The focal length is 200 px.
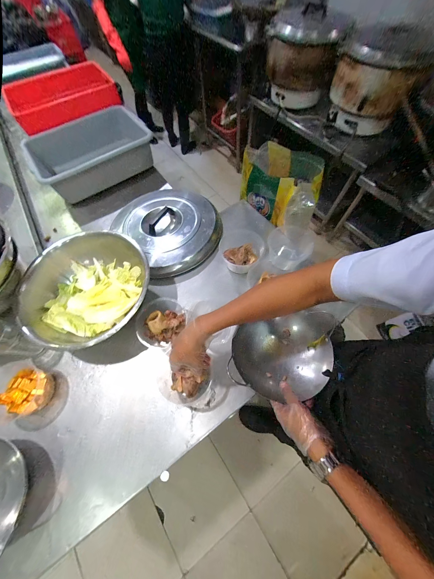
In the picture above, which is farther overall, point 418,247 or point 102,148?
point 102,148

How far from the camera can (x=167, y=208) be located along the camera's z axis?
79.2cm

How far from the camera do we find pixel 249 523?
105.4cm

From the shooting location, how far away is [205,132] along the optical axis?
2.148 metres

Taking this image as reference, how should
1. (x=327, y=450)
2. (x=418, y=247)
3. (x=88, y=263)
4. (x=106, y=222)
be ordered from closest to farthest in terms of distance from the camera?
(x=418, y=247) < (x=327, y=450) < (x=88, y=263) < (x=106, y=222)

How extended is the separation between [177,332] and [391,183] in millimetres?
1283

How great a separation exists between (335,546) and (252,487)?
0.435m

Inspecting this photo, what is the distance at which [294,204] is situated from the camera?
2.169ft

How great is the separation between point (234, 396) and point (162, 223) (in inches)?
25.26

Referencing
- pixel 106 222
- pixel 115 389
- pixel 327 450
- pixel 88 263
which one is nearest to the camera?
pixel 327 450

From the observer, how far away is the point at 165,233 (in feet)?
2.530

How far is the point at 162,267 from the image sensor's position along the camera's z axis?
2.306ft

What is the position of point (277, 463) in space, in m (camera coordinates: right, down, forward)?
(0.333, 0.959, 1.131)

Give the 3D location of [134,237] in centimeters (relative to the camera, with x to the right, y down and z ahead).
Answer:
(-29.8, -18.8, 74.5)

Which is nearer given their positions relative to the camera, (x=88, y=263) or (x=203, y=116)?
(x=88, y=263)

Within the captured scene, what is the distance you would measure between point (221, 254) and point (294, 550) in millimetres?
1491

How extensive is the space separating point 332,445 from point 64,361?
723 millimetres

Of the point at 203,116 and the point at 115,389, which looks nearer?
the point at 115,389

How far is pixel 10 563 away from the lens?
436 mm

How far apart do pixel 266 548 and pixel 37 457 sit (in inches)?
47.98

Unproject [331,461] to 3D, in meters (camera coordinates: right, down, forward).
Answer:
(0.204, 0.307, 0.365)

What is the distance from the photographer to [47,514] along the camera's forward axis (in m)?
0.474

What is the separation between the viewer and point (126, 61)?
1.704 meters
